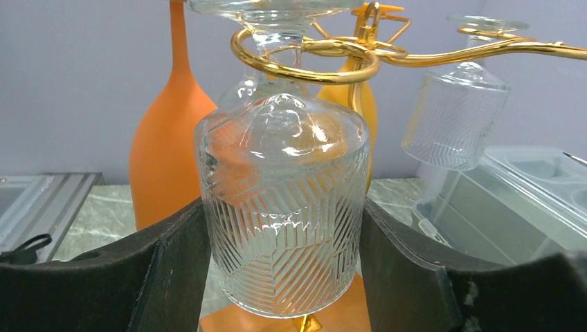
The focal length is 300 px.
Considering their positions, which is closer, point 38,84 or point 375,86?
point 38,84

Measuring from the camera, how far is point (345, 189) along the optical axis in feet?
0.325

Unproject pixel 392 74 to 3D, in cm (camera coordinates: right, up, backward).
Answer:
(19.2, 18.5, -61.3)

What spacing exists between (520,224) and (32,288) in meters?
0.352

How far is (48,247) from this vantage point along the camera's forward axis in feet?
1.330

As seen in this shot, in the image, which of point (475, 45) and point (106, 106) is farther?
point (106, 106)

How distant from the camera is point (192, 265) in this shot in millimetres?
112

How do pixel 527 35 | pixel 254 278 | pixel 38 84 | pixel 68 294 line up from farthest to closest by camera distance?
pixel 527 35 → pixel 38 84 → pixel 254 278 → pixel 68 294

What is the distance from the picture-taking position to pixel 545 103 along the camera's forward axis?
0.478 m

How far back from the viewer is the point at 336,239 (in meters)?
0.109

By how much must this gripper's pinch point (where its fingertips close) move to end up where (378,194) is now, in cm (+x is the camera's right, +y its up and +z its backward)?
(17.6, -4.5, -49.7)

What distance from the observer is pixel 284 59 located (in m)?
0.087

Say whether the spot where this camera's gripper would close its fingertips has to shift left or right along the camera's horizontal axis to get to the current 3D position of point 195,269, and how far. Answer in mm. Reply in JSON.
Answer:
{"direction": "left", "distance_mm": 34}

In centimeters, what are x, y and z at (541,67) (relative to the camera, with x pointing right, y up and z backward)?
(39.7, 15.9, -48.5)

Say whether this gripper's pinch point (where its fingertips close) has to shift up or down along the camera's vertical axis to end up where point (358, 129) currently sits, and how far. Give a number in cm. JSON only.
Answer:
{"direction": "up", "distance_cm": 3.0}

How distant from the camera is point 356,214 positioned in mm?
113

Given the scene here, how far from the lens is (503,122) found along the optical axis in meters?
0.547

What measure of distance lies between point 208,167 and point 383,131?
627 mm

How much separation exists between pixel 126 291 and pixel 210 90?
50.6 centimetres

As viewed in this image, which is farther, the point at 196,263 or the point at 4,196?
the point at 4,196

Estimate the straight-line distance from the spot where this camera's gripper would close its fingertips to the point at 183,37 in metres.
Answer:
0.117

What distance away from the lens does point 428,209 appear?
39.9 cm

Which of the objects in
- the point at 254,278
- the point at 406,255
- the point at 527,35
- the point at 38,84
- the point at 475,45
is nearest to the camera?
the point at 406,255

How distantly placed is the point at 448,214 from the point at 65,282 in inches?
15.36

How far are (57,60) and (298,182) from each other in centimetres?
55.0

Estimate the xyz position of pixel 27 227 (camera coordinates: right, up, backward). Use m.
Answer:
(-0.393, -0.091, -0.430)

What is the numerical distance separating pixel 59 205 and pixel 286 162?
54.9cm
